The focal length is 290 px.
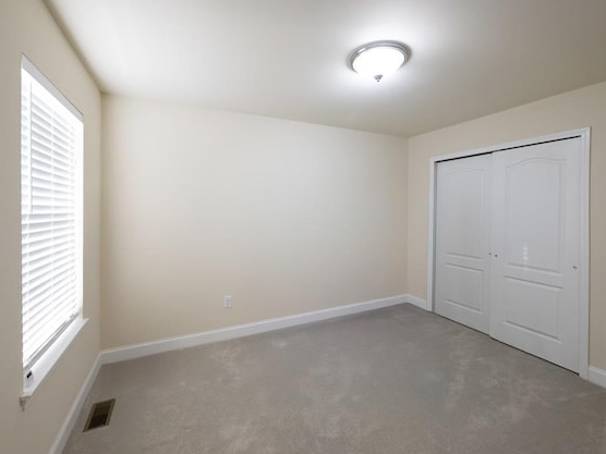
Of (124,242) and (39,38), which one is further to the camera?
(124,242)

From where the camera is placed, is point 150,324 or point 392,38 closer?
point 392,38

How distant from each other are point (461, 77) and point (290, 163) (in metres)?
1.89

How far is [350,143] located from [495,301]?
252 cm

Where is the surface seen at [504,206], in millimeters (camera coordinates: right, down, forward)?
(2135, -220, 3040)

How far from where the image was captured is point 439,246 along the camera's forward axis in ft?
12.7

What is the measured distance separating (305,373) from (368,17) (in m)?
2.61

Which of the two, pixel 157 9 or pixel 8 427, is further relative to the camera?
pixel 157 9

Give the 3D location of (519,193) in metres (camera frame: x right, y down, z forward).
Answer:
(2.19, -0.34, 2.90)

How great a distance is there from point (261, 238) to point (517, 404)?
266 cm

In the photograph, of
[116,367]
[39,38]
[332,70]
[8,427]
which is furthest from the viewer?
[116,367]

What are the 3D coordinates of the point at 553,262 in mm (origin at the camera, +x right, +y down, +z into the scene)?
(2324, 333, 2650)

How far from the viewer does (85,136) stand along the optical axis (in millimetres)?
2228

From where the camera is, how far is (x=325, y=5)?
59.4 inches

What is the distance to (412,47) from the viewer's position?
1.86m

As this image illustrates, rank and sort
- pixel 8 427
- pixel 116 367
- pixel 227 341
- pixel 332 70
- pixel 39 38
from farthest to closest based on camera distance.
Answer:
pixel 227 341, pixel 116 367, pixel 332 70, pixel 39 38, pixel 8 427

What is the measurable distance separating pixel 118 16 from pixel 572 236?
3.72m

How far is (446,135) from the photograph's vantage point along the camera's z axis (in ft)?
12.1

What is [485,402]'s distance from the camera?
2.12 metres

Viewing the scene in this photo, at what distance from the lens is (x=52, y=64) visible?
5.47ft

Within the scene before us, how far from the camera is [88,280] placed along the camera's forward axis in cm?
235

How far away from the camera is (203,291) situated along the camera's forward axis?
10.2 feet

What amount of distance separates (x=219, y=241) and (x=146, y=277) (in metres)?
0.76
